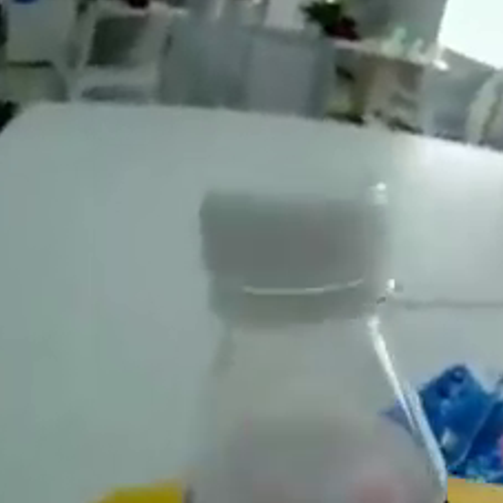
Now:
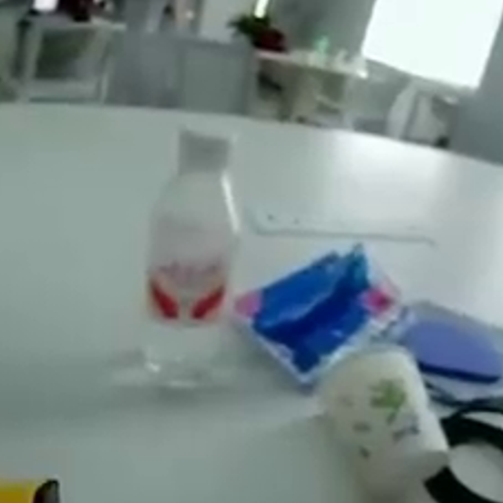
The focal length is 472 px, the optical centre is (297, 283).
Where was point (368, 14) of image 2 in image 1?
[444, 1]
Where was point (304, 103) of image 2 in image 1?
[379, 93]
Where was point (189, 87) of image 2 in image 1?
[256, 79]
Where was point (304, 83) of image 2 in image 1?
[379, 72]
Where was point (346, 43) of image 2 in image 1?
[422, 31]
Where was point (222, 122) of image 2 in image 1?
[297, 128]
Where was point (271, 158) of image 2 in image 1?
[358, 179]
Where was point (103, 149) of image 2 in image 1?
[149, 168]
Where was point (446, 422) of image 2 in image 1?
out of view
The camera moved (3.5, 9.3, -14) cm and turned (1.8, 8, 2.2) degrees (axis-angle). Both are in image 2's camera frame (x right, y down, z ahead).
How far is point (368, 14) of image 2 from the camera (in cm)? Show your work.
In image 1: (444, 1)
Lens distortion: too large to triangulate
Estimated depth ≈ 414.2 cm
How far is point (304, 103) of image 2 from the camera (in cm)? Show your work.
In image 1: (379, 93)
Lens distortion: too large to triangulate
Estimated depth ≈ 337.1 cm
